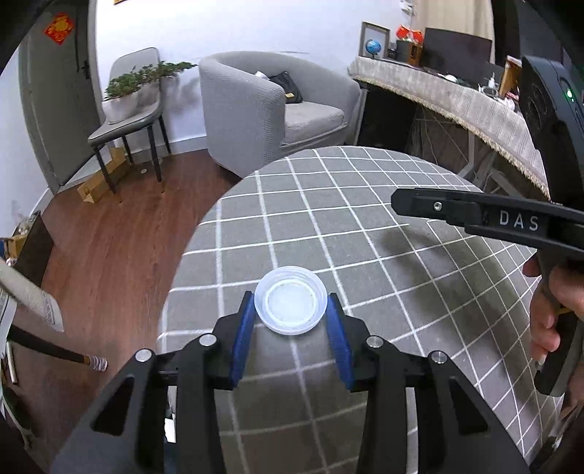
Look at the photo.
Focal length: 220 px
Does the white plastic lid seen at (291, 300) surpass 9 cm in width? Nope
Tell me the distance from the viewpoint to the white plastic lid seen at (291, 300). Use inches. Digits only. 5
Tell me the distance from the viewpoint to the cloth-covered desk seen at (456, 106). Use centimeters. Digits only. 62
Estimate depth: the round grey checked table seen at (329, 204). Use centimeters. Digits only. 21
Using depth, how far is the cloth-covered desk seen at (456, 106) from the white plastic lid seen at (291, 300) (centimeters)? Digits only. 106
